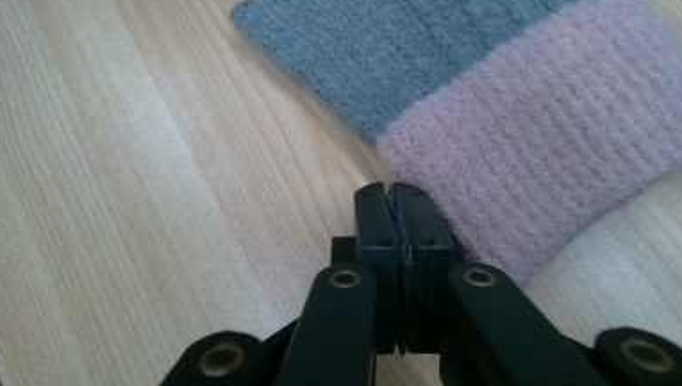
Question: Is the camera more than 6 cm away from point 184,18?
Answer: yes

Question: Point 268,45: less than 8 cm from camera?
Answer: no

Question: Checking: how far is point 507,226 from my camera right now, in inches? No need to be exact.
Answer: 4 in

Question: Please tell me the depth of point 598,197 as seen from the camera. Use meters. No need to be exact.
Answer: 0.09 m

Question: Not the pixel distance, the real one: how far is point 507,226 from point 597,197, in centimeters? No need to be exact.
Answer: 2 cm

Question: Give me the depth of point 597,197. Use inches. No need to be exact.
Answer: 4 in

